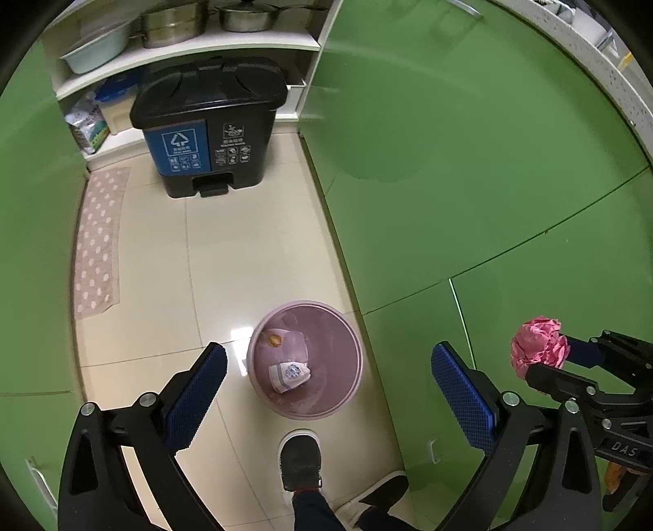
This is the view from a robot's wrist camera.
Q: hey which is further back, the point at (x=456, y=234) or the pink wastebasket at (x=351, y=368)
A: pink wastebasket at (x=351, y=368)
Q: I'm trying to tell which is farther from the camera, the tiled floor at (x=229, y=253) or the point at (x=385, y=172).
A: tiled floor at (x=229, y=253)
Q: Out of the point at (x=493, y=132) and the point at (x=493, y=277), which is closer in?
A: point at (x=493, y=132)
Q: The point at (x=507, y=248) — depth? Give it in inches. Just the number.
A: 10.4
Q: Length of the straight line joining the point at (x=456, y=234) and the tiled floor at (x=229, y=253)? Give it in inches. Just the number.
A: 24.4
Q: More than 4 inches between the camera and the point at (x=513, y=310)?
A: yes
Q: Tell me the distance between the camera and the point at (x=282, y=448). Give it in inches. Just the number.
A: 22.5
